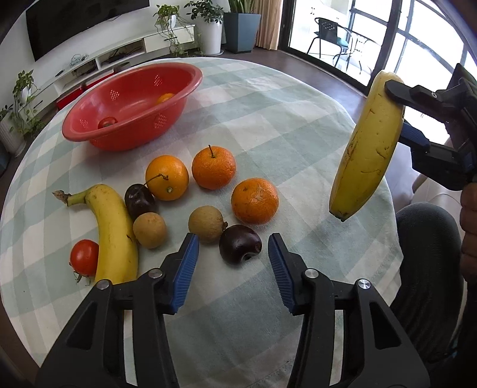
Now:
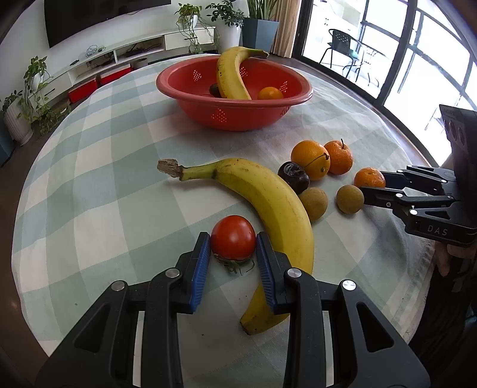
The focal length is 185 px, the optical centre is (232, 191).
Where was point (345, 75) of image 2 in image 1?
[334, 64]
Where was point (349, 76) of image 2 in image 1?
[339, 65]
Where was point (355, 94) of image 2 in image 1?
[343, 82]
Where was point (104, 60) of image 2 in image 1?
[89, 67]
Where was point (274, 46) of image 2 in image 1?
[259, 39]
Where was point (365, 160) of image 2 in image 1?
[279, 162]
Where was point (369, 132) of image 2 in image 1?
[306, 123]
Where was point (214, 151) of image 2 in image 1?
[101, 174]
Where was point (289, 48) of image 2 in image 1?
[274, 40]
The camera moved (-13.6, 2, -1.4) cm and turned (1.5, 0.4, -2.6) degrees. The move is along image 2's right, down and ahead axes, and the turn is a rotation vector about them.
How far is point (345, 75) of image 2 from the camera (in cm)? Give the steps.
Same point in image 1: (334, 64)
Lens distortion: too large to triangulate
Depth by eye ≈ 186.8 cm
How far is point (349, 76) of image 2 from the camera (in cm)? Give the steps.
Same point in image 1: (339, 65)
Lens distortion: too large to triangulate
Depth by eye ≈ 184.1 cm
